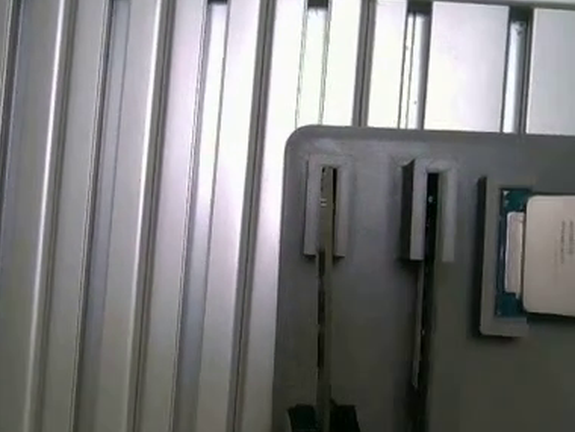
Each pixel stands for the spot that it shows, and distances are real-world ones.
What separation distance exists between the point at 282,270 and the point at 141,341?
0.063 metres

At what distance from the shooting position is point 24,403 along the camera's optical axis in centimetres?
23.0

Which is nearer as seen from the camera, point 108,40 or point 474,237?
point 474,237

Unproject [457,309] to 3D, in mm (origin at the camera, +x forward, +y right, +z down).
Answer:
(222, 63, 35)

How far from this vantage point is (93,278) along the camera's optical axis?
0.236m

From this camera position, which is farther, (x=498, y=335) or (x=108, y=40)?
(x=108, y=40)

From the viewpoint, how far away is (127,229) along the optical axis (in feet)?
0.773

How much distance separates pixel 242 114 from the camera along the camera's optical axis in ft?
0.784

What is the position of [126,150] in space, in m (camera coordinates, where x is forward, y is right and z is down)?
(0.238, -0.065, -0.026)

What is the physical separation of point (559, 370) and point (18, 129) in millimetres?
232

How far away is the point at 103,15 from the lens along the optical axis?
0.243 m

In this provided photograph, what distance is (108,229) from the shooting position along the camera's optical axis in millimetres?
238

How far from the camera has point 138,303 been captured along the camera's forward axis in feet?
0.766

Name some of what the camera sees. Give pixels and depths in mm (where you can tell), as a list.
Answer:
- grey holder tray (545, 393): 220 mm
- ram (321, 287)

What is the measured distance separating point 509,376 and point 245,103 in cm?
14.5

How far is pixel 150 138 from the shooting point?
239mm
